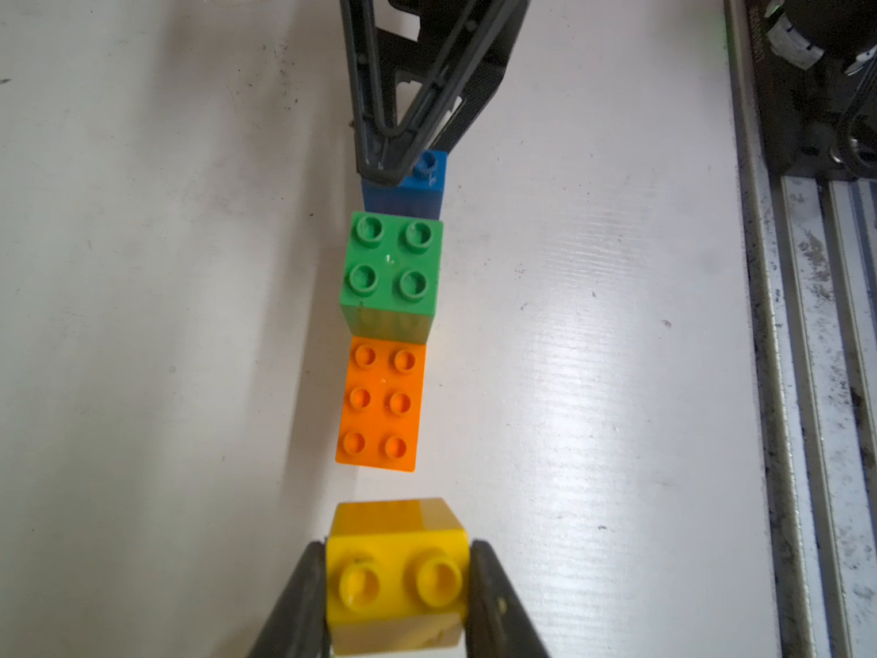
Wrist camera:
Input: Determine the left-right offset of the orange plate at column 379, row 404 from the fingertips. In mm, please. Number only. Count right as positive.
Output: -8
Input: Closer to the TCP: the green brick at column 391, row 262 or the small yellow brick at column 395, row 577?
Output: small yellow brick
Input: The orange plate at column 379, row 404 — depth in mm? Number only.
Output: 151
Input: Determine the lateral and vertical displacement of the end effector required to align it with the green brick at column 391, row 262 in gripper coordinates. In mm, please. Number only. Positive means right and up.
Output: -3, 51
